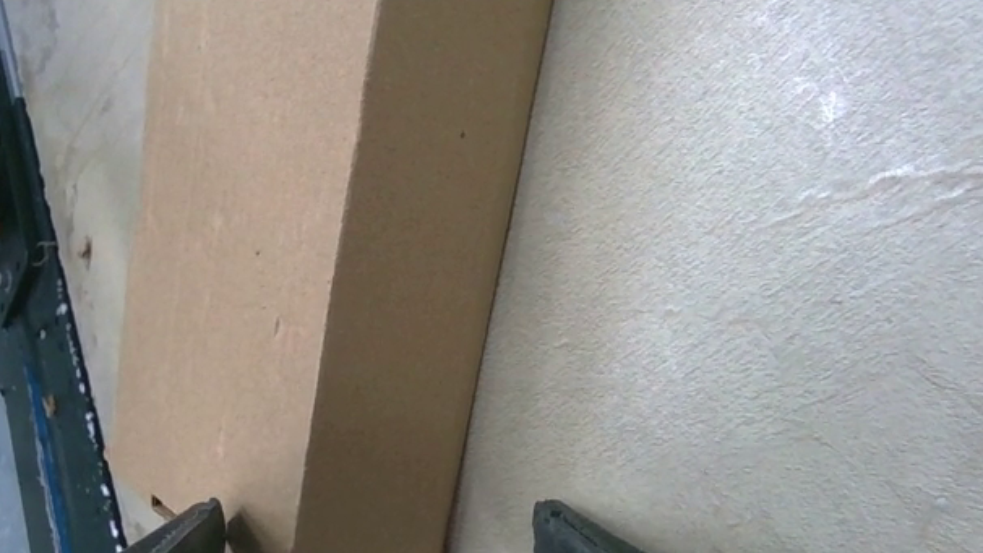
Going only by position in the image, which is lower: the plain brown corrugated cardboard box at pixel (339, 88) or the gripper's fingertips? the gripper's fingertips
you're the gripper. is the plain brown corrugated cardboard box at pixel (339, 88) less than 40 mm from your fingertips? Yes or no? no
